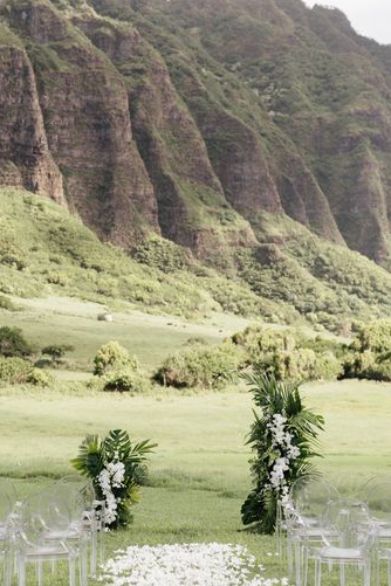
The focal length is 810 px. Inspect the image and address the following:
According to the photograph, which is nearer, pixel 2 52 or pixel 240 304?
pixel 240 304

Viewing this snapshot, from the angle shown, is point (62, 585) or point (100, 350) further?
point (100, 350)

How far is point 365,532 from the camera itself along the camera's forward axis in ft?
23.0

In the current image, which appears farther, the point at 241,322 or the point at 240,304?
the point at 240,304

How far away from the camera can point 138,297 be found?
50.4 m

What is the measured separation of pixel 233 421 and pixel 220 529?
49.0 ft

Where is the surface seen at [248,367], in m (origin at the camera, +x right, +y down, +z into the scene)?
(2.13, 2.99, 32.05)

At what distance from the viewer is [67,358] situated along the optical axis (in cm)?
3185

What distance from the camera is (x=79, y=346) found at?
32747mm

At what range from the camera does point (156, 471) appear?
18.3 m

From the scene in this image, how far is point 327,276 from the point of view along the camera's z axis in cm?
7765

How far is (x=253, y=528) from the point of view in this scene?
10.9 meters

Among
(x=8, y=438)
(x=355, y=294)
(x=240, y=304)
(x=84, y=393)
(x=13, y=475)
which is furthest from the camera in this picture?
(x=355, y=294)

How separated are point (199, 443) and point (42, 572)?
1590 centimetres

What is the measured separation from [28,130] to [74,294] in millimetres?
33116

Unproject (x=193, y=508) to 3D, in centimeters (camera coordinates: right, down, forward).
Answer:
(-3, 371, 1373)

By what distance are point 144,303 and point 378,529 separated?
42.7 meters

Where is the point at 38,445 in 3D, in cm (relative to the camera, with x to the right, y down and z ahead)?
(-456, 441, 2317)

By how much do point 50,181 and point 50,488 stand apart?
2639 inches

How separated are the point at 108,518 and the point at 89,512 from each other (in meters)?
1.68

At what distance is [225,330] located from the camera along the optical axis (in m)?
44.3

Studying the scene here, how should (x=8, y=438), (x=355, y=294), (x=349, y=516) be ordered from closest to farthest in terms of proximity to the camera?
(x=349, y=516), (x=8, y=438), (x=355, y=294)

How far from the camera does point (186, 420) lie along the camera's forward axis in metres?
26.0
